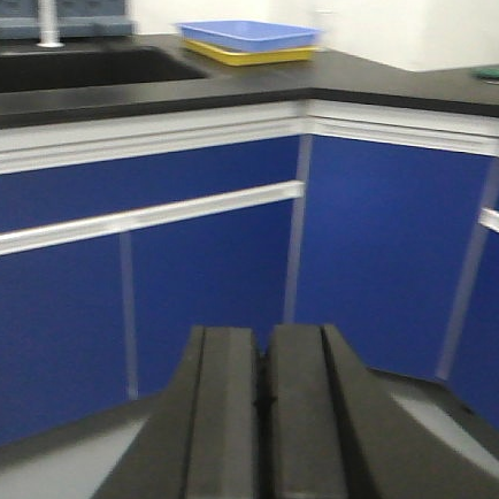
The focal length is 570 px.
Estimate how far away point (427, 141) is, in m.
1.14
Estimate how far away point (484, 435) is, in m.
1.32
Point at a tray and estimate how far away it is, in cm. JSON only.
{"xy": [228, 56], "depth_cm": 128.5}
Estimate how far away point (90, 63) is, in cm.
141.2
